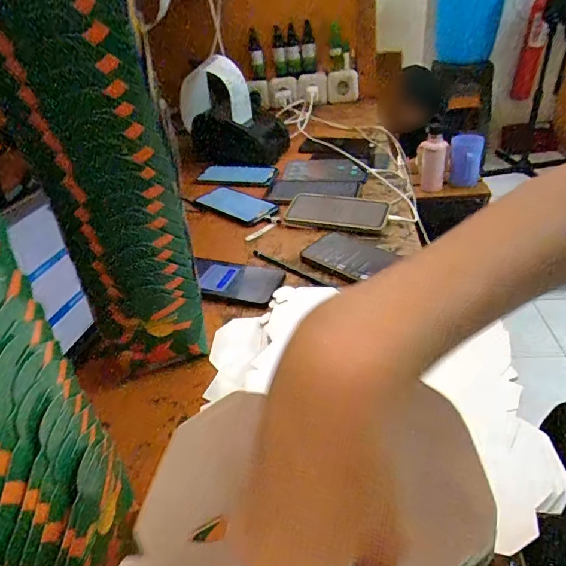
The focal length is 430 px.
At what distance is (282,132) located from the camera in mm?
960

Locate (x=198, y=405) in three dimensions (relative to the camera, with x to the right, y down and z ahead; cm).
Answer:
(-8.3, 12.1, 43.0)

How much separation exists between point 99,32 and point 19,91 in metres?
0.066

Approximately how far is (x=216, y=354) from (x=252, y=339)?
0.143ft

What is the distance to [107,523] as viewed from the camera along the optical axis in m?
0.271

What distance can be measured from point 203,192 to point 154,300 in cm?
47.8

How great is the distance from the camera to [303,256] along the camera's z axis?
24.22 inches

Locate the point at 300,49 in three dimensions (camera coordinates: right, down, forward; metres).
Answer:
(0.046, -0.624, 1.164)

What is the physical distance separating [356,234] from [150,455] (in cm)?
40.9

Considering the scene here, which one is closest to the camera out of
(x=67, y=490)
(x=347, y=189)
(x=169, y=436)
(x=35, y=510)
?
(x=35, y=510)

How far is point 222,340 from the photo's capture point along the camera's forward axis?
499 millimetres

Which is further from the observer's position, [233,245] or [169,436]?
[233,245]

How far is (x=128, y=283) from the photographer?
0.383 meters

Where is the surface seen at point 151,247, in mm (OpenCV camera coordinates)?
(-111, -30, 367)

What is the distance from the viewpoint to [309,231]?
681 mm

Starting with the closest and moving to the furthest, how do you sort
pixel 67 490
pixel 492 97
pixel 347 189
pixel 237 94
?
pixel 67 490 < pixel 347 189 < pixel 237 94 < pixel 492 97

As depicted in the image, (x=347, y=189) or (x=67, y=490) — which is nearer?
(x=67, y=490)

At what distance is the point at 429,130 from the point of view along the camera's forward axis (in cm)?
147.6

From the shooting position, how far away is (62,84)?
0.276m

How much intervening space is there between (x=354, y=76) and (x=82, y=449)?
118.4cm

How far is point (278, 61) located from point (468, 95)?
4.757 ft

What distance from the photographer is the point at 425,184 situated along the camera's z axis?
5.290 ft

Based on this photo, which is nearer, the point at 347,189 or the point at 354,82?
the point at 347,189
